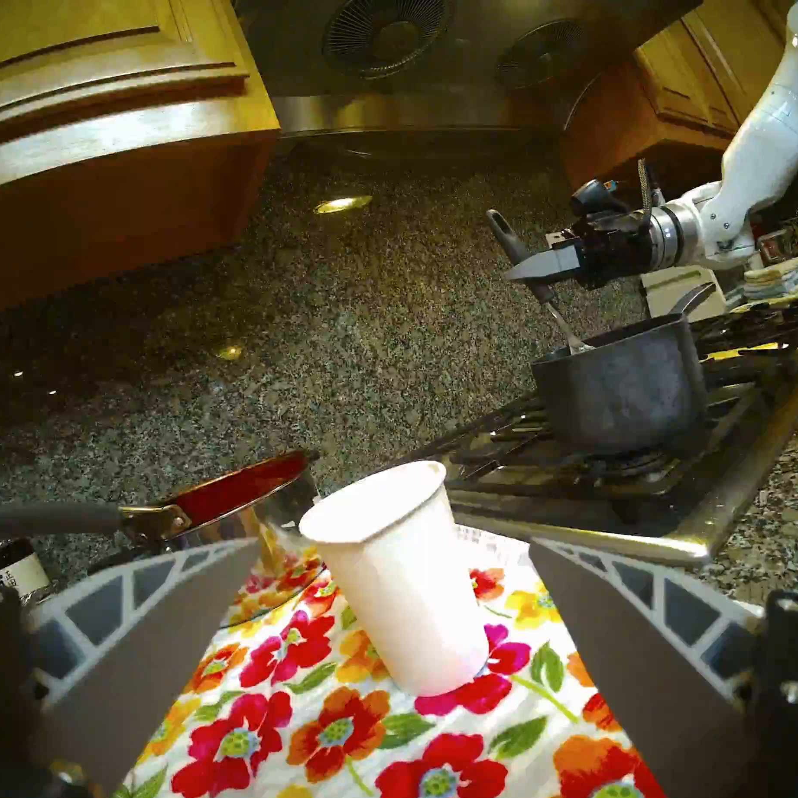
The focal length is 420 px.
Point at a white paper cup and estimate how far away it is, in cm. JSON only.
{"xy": [396, 575], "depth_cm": 18.9}
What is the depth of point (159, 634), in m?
0.075
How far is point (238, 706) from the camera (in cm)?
25.2
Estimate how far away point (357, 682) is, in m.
0.245
